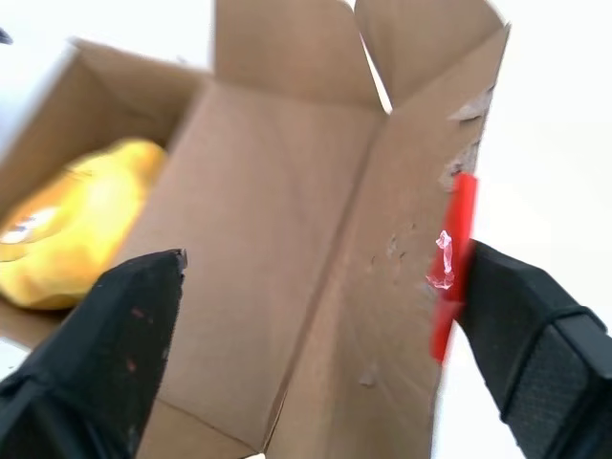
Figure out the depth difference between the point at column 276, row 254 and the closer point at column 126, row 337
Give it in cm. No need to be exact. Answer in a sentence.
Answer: My estimate is 15 cm.
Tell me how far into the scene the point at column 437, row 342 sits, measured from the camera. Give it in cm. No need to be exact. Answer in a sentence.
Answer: I'd estimate 9 cm.
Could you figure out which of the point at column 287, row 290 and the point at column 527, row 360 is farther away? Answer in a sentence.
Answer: It's the point at column 287, row 290.
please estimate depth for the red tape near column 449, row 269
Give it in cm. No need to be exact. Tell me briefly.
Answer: 8 cm or so.
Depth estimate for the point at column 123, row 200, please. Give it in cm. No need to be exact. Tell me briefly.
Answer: 20 cm, roughly.
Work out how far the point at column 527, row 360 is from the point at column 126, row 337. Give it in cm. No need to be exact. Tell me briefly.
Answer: Looks like 7 cm.
